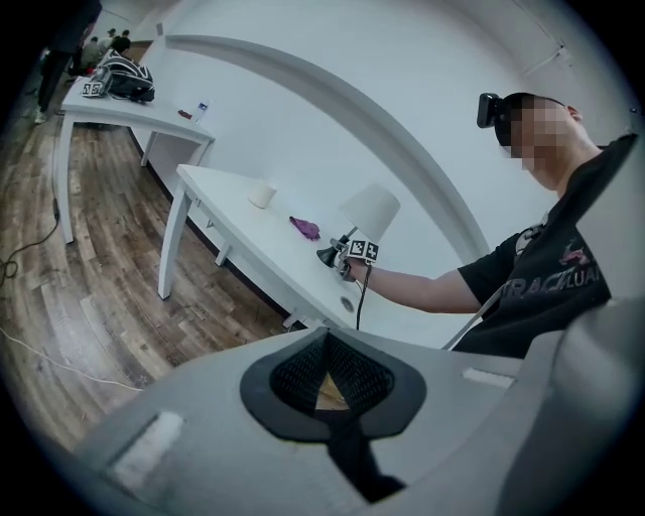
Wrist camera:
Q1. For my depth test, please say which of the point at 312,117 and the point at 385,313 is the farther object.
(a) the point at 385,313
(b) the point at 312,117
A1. a

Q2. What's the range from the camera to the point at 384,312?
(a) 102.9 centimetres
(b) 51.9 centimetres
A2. a

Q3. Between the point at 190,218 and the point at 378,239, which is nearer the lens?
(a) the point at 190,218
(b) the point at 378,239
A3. b

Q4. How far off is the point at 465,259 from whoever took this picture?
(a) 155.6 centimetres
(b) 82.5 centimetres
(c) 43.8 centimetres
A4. b

